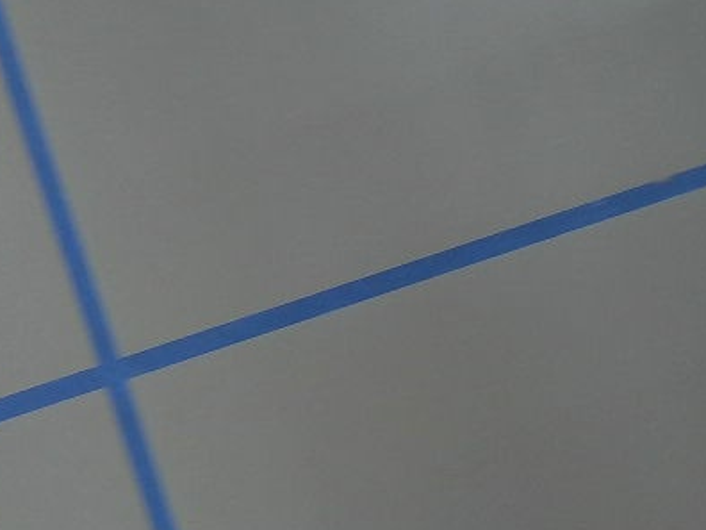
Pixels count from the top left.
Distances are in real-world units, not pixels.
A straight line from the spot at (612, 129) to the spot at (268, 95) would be 0.16 meters long.
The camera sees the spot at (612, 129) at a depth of 0.38 meters.
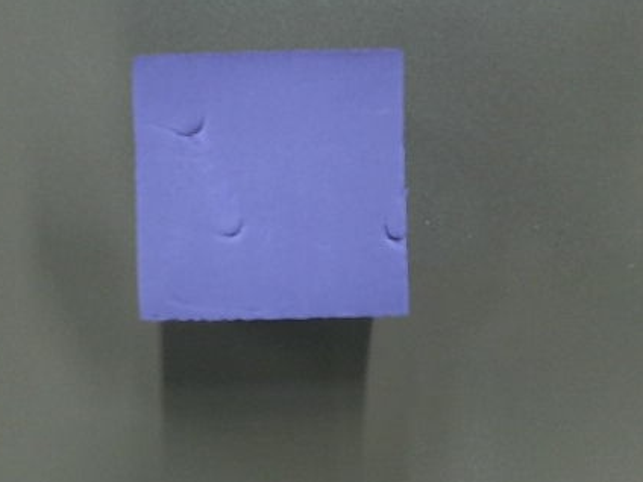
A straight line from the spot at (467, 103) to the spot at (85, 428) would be 0.16 meters long.
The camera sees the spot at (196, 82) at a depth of 0.16 meters.
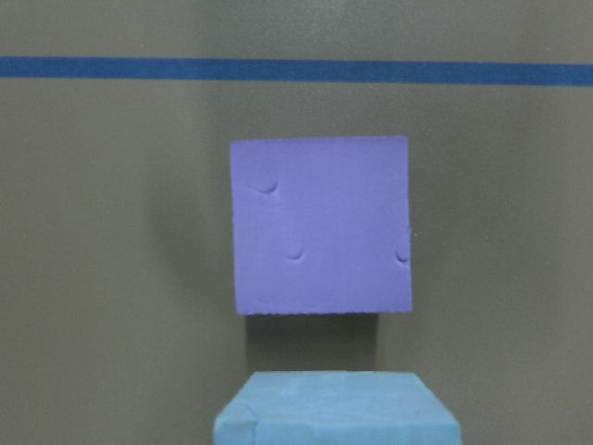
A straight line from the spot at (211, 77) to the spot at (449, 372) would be 0.19 meters long.
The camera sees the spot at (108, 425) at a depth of 0.22 meters.
